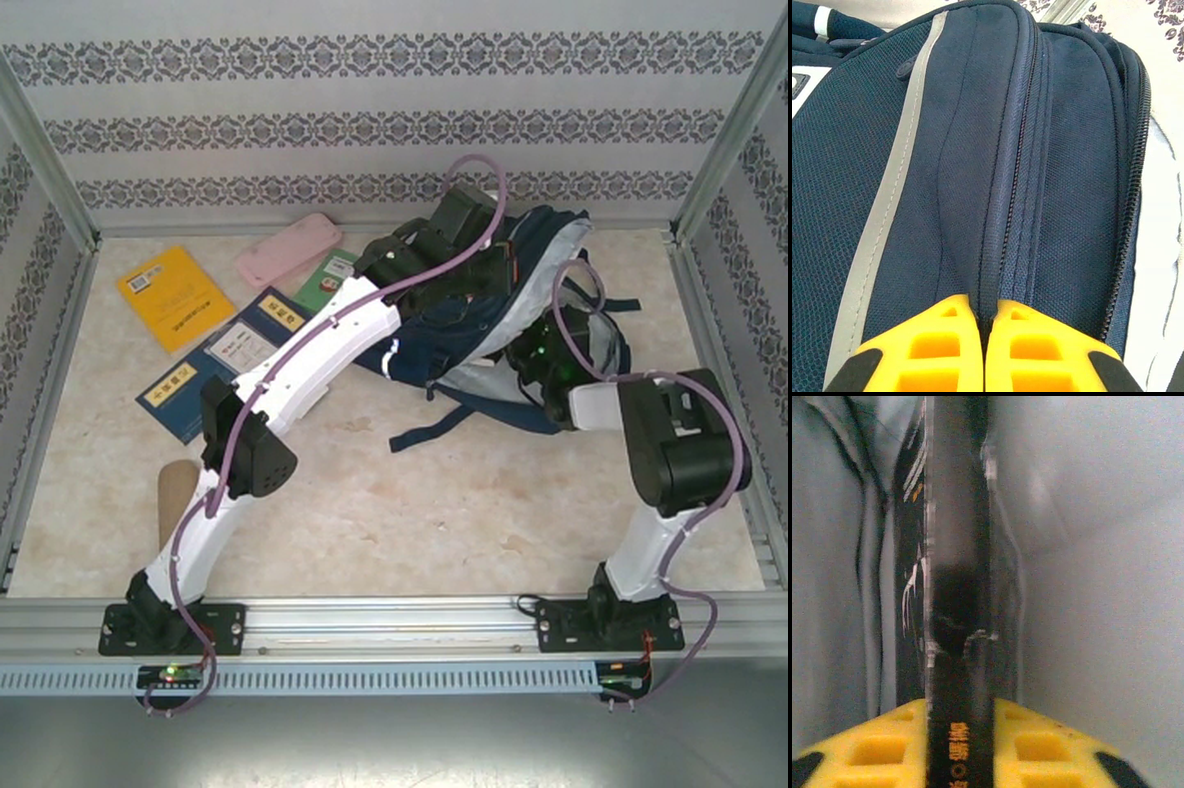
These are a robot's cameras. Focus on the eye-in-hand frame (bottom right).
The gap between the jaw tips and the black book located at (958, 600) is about 4.5 centimeters.
